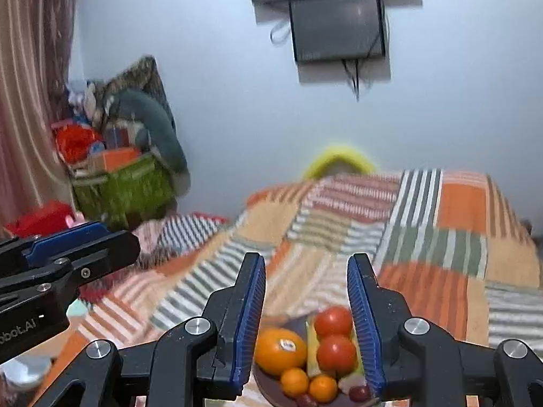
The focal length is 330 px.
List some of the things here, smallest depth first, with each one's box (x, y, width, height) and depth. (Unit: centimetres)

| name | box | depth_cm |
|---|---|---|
| dark red grape | [348, 385, 23, 18] | 32.4 |
| orange fruit | [307, 375, 31, 29] | 32.9 |
| red tomato | [316, 335, 41, 39] | 33.5 |
| orange fruit | [280, 368, 29, 30] | 34.0 |
| orange fruit | [254, 328, 53, 48] | 36.9 |
| red tomato | [314, 306, 39, 33] | 38.0 |
| green bag | [72, 153, 102, 75] | 158.9 |

